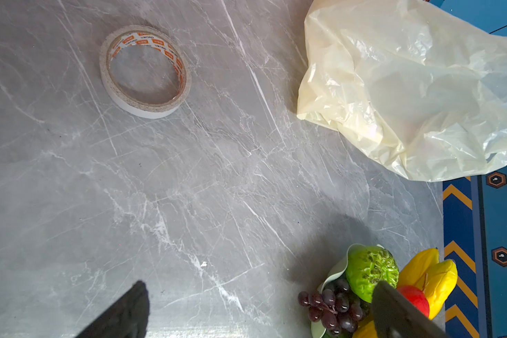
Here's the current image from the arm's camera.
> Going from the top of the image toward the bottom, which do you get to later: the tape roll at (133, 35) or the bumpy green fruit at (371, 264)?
The bumpy green fruit.
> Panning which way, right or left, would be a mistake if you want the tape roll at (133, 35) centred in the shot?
Right.
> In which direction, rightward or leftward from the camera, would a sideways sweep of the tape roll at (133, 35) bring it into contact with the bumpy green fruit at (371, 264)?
Rightward.
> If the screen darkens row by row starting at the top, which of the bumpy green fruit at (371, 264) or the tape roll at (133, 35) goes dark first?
The tape roll.
